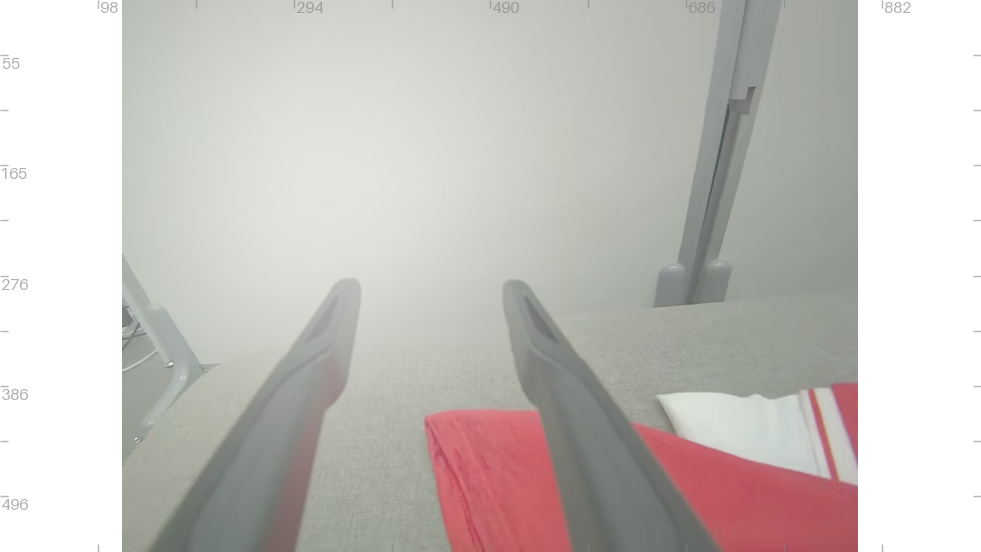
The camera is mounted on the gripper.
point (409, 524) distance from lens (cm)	20.7
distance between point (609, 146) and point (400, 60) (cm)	31.1
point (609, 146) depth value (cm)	54.8
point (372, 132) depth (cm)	52.0
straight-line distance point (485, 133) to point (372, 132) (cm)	16.3
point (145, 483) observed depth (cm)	23.9
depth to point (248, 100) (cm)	48.5
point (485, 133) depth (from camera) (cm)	52.9
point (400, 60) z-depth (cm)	47.4
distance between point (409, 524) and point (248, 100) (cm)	56.7
